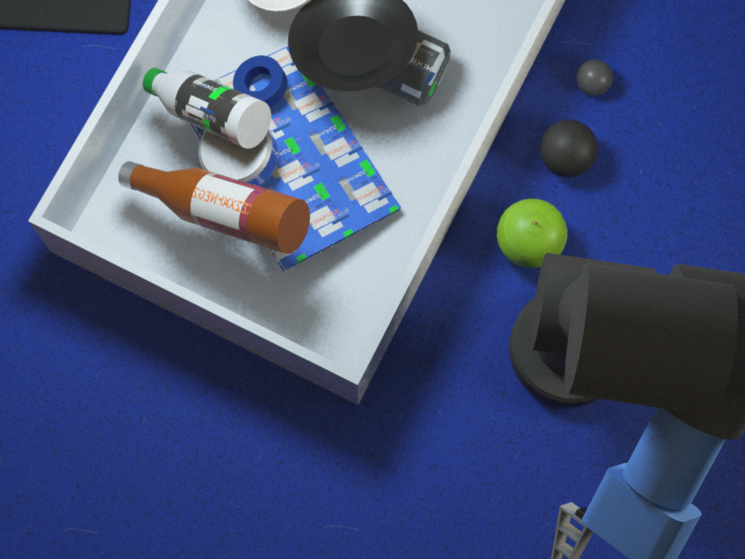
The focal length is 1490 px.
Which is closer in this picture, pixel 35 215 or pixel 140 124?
pixel 35 215

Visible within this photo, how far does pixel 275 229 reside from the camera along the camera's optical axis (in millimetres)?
1547

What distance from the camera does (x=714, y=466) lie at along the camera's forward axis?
166.9 centimetres

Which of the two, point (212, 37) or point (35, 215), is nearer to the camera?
point (35, 215)

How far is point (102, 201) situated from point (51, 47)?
0.21m

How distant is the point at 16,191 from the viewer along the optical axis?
5.730 feet

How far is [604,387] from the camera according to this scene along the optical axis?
1.10 metres

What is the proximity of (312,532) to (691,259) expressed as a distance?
539mm

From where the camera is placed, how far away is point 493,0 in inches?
71.32

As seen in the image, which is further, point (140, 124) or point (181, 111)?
point (140, 124)

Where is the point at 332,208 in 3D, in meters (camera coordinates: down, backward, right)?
(-0.081, -1.703, -0.045)

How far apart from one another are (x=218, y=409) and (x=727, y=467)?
0.58m

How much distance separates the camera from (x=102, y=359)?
1.70m

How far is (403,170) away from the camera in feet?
5.75

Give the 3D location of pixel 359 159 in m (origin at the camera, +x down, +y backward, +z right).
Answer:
(-0.139, -1.733, -0.015)

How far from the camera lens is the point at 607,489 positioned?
47.85 inches

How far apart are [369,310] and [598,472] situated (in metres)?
0.32
